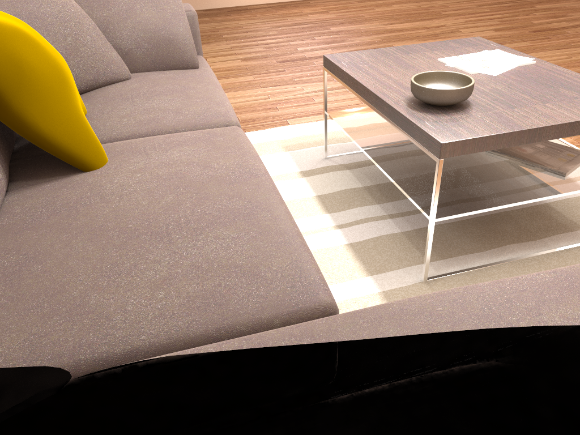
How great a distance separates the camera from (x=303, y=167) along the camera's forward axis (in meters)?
2.65

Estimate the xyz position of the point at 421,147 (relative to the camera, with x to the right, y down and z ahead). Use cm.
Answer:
(43, -23, 166)

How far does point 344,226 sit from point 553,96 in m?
0.93

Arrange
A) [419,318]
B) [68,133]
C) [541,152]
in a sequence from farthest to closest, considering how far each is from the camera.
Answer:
[541,152], [68,133], [419,318]

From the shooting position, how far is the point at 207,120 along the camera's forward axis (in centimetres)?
179

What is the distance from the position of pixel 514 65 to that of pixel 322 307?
5.56ft

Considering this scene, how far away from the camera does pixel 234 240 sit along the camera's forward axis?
44.4 inches

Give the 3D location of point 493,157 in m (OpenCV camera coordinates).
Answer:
(0.84, -0.25, 2.07)

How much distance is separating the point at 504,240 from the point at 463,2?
17.5 ft

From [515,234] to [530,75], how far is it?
0.65 meters

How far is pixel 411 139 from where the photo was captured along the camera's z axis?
5.63 ft

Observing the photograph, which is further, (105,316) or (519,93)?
(519,93)

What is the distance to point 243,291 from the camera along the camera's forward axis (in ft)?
3.26

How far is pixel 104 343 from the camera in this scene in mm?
899

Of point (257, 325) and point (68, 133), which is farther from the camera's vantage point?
point (68, 133)

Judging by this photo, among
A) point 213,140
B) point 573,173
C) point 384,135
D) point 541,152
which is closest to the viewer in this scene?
point 213,140

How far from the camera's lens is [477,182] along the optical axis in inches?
75.1

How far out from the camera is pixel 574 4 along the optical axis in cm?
597

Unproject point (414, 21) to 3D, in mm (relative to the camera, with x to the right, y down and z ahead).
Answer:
(1374, -2169, 5552)

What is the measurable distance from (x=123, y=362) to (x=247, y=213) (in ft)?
1.54

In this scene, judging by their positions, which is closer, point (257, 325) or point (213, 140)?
point (257, 325)

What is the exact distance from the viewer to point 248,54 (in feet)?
15.2

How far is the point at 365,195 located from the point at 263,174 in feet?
3.44
